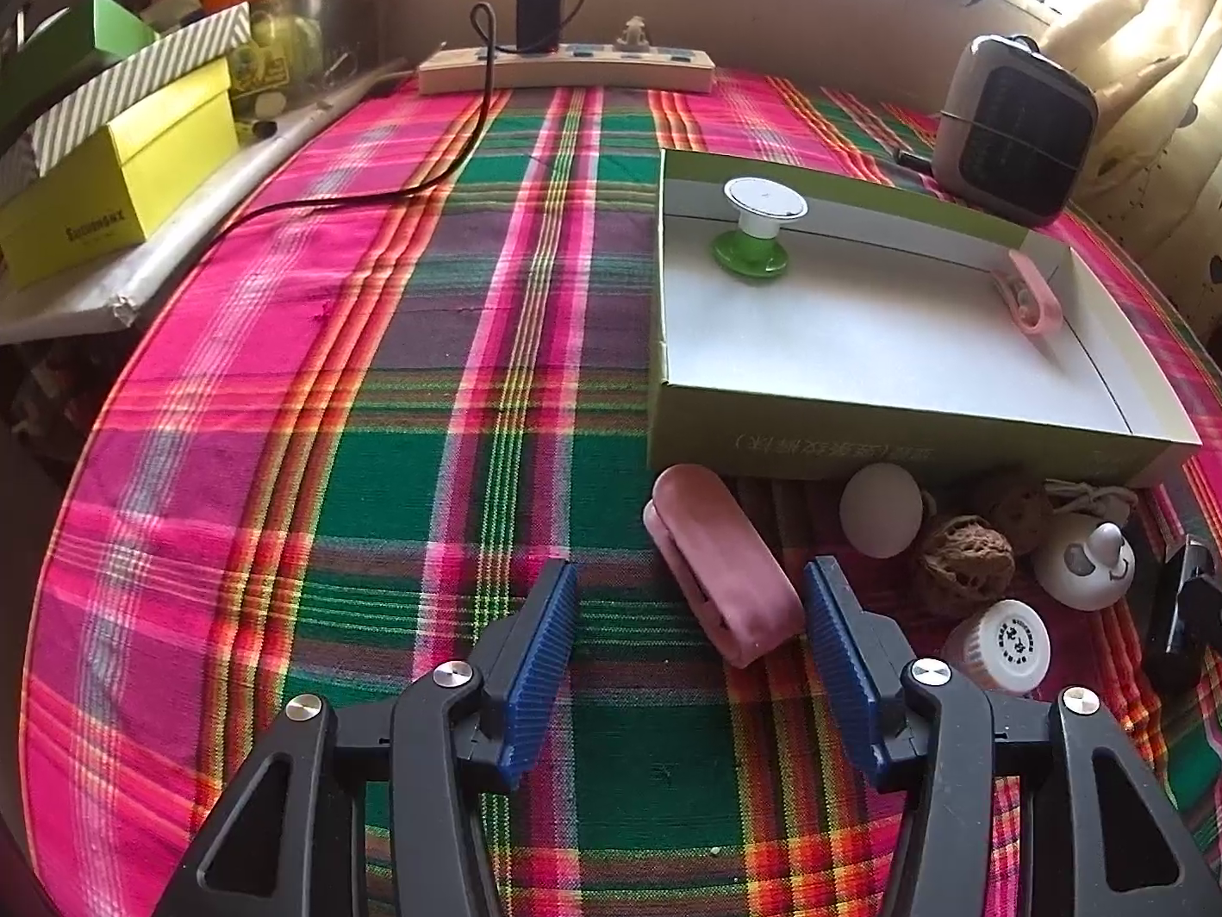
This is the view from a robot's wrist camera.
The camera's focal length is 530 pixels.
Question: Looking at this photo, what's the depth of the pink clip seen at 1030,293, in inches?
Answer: 9in

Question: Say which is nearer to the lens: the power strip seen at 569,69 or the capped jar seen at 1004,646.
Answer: the capped jar

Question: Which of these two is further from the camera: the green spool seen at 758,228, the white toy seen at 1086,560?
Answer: the green spool

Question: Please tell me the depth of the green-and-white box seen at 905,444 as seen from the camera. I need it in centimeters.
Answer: 14cm

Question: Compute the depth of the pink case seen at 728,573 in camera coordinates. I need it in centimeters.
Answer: 11cm

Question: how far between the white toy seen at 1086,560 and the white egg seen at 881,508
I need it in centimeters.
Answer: 8cm

